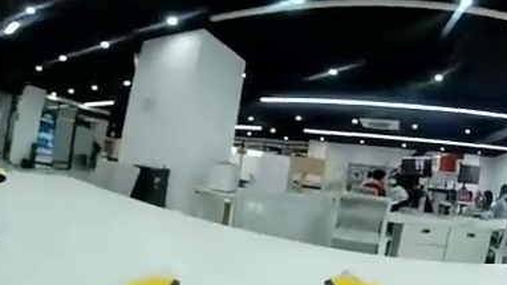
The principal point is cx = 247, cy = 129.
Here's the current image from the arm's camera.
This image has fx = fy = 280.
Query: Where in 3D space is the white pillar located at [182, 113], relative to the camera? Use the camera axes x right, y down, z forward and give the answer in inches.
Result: (-27.8, -12.5, 114.9)
